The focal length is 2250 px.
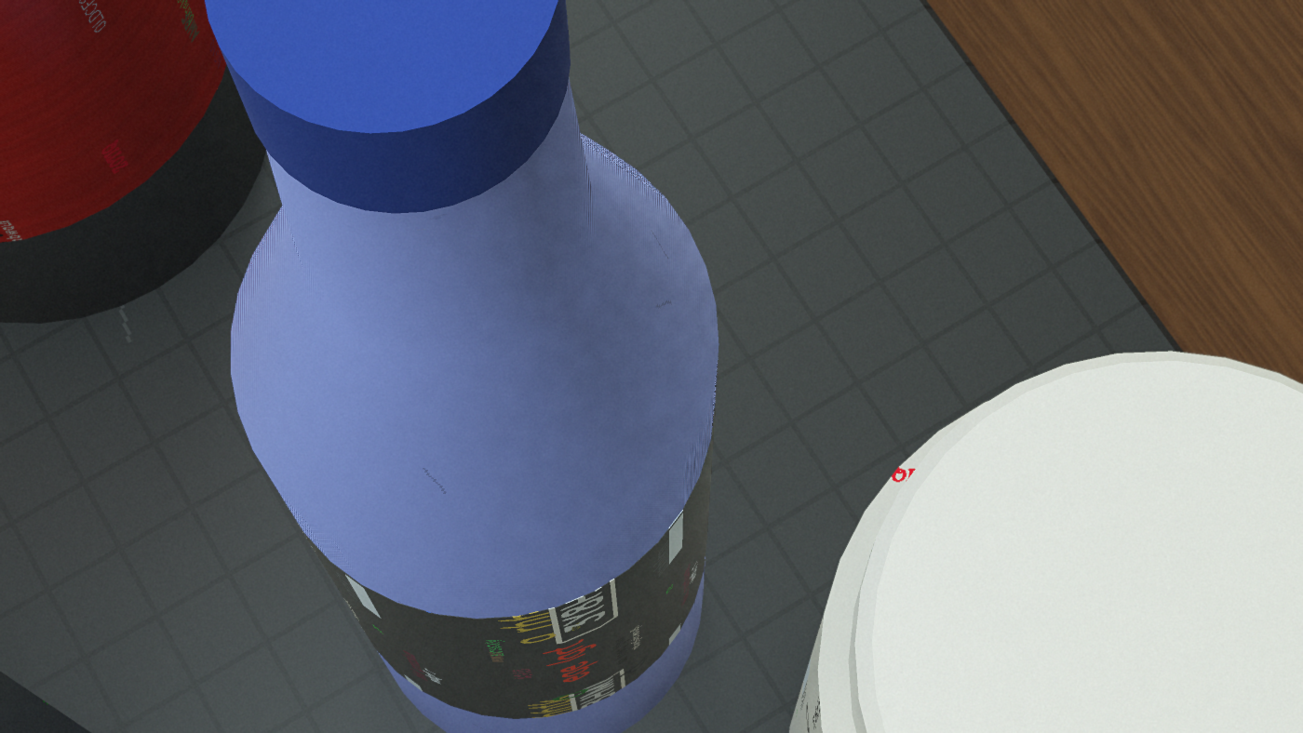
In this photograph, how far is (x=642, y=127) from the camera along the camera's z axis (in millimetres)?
435

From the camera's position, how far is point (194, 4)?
0.371 meters

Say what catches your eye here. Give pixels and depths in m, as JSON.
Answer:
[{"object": "bottle", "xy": [475, 358], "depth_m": 0.234}]

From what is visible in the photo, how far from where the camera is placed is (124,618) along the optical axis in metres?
0.405

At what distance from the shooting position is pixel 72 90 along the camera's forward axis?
35.1cm

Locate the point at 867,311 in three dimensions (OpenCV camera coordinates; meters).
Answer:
(0.041, -0.010, 0.423)

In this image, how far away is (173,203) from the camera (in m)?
0.404

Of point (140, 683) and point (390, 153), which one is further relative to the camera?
point (140, 683)

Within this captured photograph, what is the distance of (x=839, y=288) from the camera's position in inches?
16.71

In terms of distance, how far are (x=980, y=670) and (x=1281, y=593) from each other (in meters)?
0.040

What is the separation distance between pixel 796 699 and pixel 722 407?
0.056m

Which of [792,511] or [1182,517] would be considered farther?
[792,511]

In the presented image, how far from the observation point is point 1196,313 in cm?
135.7

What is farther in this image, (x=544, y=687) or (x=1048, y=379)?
(x=544, y=687)

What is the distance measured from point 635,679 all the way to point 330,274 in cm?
15.4

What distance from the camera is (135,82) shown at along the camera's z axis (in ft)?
1.192

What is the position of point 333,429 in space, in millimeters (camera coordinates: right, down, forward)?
(-35, 7, 250)

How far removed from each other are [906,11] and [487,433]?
0.224m
